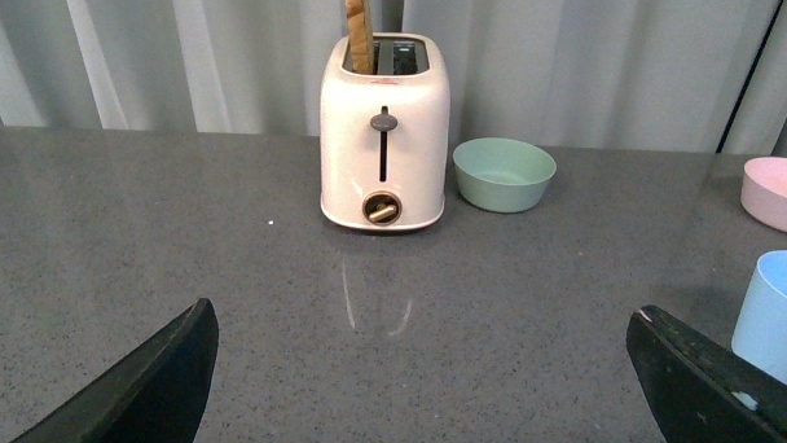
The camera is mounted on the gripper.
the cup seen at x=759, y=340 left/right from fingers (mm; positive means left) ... -285
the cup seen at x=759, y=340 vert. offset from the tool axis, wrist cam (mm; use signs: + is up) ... -208
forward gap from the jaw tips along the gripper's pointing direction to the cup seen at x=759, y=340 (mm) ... 209
